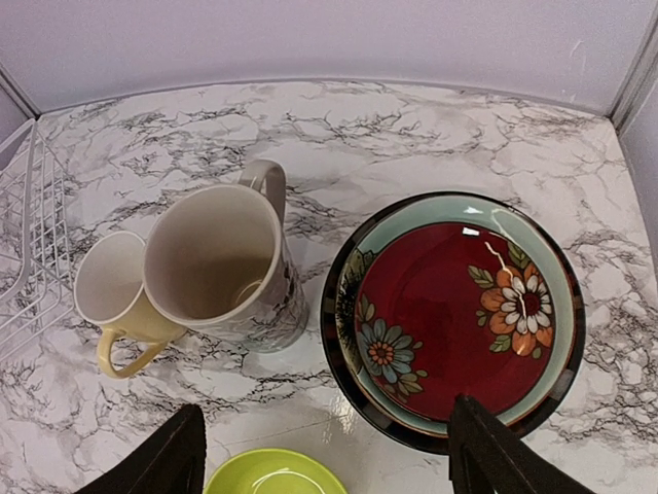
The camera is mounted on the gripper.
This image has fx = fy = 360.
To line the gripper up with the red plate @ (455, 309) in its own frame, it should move 4.1 inches right and 2.8 inches down.
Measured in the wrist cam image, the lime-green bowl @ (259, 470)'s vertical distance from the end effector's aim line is 7.0 inches down.
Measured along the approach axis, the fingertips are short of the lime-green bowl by 2.9 inches.
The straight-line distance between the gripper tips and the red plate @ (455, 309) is 7.7 inches.
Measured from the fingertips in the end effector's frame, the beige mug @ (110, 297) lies 7.5 inches left, 3.1 inches down and 6.7 inches forward.
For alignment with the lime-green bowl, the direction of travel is left.
